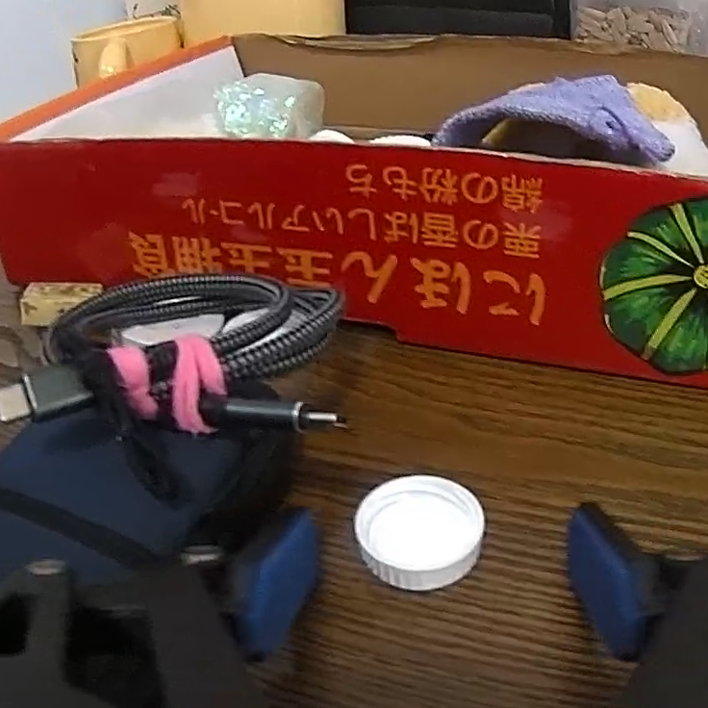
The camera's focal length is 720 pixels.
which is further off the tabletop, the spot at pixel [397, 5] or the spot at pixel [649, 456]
The spot at pixel [397, 5].
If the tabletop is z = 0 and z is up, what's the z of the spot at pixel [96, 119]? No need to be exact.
6cm.
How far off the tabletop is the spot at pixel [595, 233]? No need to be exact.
5cm.
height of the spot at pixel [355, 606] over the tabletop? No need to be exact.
0cm.
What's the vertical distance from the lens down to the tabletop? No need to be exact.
13cm.
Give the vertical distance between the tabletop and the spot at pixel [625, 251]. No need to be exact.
5cm.
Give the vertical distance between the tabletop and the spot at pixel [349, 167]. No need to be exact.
6cm.
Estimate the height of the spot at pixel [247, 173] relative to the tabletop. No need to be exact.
6cm.
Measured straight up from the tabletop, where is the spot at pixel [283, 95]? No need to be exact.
5cm.
